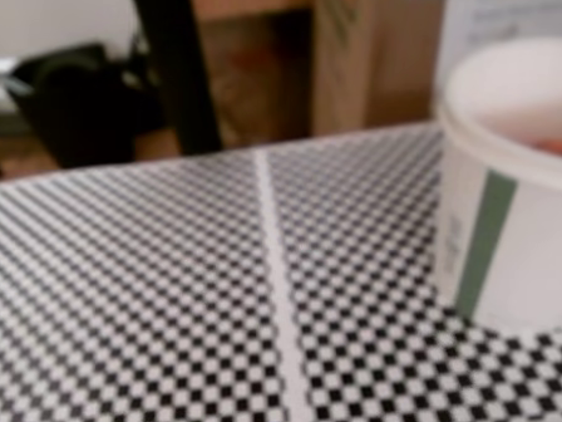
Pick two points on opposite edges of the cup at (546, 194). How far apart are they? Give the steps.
Physical span ≈ 12.2 cm
Edge pixels: (546, 37), (546, 328)
Span in the image = 328 − 37 = 291 px
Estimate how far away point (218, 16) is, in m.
0.89
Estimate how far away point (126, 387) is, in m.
0.19
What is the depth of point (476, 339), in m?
0.19
